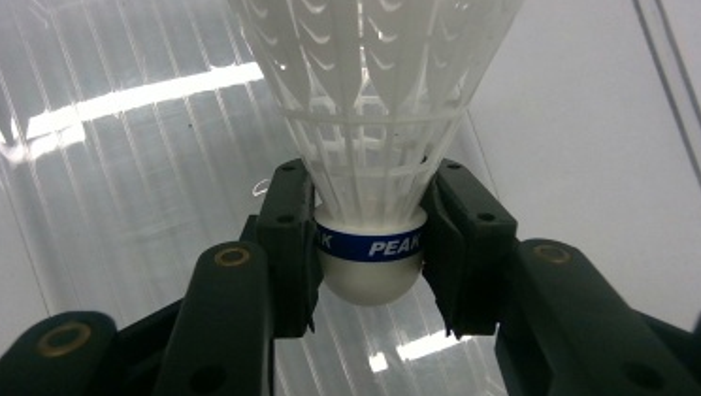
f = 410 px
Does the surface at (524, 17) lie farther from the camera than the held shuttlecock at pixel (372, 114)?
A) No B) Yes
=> B) Yes
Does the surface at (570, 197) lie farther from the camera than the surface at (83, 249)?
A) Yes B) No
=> A) Yes
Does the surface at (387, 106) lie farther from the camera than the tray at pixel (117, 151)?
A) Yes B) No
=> B) No
